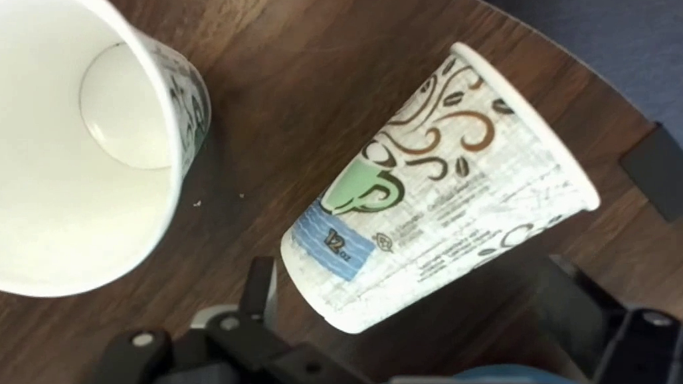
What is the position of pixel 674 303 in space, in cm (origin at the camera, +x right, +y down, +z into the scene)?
(18.5, 6.2, 27.8)

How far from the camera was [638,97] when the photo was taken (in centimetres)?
89.6

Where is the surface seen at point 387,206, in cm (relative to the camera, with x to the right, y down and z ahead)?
(1.6, 0.5, 17.4)

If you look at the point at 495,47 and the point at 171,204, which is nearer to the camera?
the point at 171,204

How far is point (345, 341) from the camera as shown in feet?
0.913

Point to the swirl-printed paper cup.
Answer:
(435, 195)

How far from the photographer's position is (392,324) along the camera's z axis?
0.906 ft

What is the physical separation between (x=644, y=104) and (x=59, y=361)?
97.3cm

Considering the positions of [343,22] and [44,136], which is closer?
[44,136]

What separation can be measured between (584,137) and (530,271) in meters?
0.075

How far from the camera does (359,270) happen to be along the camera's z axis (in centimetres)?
18.3

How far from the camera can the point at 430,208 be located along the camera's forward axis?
0.547ft

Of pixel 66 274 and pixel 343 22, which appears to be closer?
pixel 66 274

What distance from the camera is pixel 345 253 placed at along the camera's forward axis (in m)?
0.185

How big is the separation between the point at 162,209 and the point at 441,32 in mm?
158

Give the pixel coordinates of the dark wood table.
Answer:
(315,10)

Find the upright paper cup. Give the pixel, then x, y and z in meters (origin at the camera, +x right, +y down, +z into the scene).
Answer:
(24, 129), at (-0.122, -0.024, 0.182)

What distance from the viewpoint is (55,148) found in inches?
7.86

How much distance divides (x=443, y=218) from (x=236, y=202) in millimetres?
123

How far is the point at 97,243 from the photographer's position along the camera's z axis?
0.156 m
